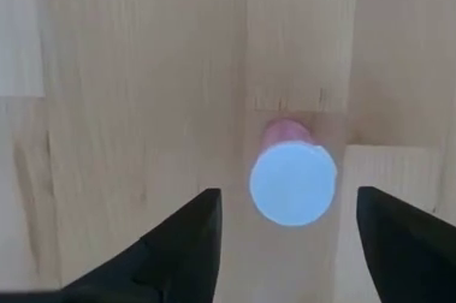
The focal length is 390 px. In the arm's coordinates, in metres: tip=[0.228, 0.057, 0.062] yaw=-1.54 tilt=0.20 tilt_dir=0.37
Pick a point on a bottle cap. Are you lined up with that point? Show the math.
Bottle cap: pixel (292, 184)
Where the gripper would land: (292, 191)
Error right in the image ≈ 0.000 m
Error up in the image ≈ 0.002 m
Image right, in the arm's axes = (cos(yaw), sin(yaw)) = (cos(-1.54), sin(-1.54)) = (0.031, -1.000)
Image up, in the arm's axes = (-sin(yaw), cos(yaw)) = (1.000, 0.031)
Move = error right · image right + error up · image up = 0.000 · (0.031, -1.000) + 0.002 · (1.000, 0.031) = (0.002, 0.000) m
Target = tip + move = (0.228, 0.057) + (0.002, 0.000) = (0.230, 0.057) m
Distance to move = √(0.002² + 0.000²) = 0.002 m
Lined up (within 0.02 m)? 0.002 < 0.02, so yes
